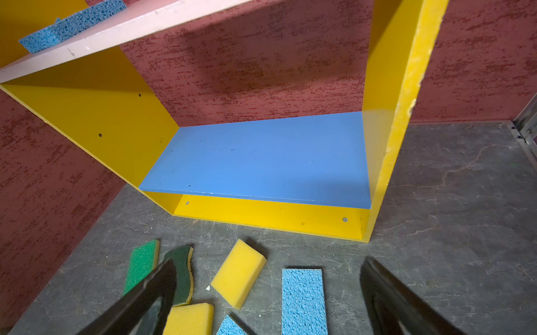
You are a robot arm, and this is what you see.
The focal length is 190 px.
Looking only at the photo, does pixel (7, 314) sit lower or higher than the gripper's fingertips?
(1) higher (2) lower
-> (2) lower
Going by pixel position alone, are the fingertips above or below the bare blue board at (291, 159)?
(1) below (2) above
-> (1) below
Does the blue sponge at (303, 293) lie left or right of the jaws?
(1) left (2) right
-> (2) right
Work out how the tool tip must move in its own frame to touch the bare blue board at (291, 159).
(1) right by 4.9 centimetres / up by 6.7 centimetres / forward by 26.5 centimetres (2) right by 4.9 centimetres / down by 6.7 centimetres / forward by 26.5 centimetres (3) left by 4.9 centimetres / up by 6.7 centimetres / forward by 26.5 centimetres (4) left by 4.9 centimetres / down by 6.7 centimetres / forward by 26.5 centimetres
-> (2) right by 4.9 centimetres / down by 6.7 centimetres / forward by 26.5 centimetres
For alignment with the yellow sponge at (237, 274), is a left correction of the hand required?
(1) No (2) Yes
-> (2) Yes
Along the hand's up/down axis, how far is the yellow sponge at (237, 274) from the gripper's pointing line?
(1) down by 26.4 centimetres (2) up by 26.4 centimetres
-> (1) down by 26.4 centimetres
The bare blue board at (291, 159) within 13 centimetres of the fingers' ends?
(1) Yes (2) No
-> (2) No
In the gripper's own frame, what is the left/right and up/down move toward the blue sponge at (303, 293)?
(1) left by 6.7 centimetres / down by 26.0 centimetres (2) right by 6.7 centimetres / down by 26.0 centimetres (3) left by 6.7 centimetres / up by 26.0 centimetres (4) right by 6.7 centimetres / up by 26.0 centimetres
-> (2) right by 6.7 centimetres / down by 26.0 centimetres
